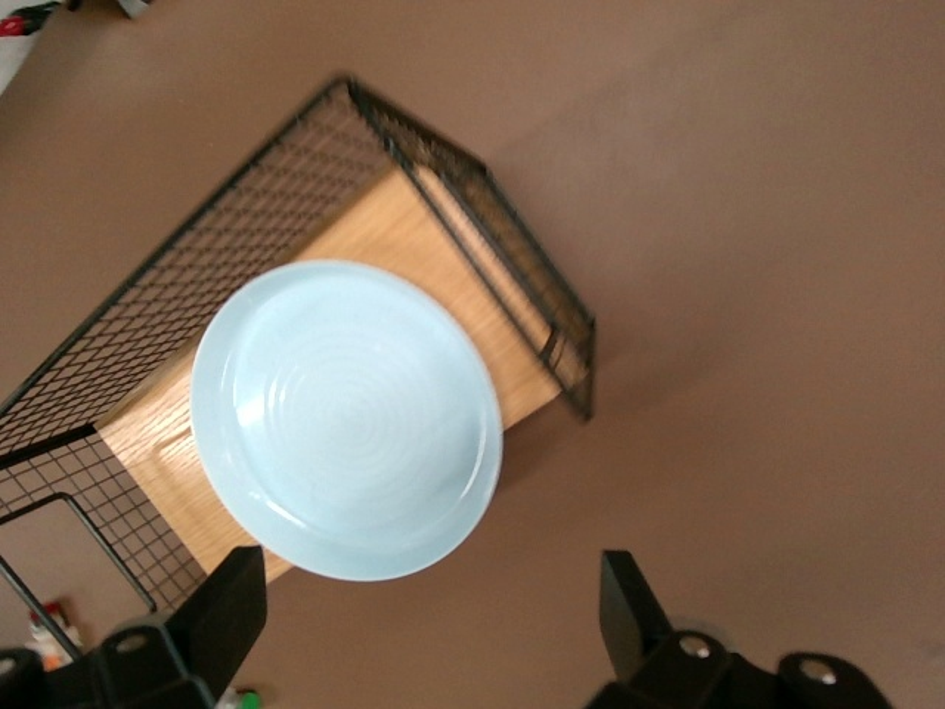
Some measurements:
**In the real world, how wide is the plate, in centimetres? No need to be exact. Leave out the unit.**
17

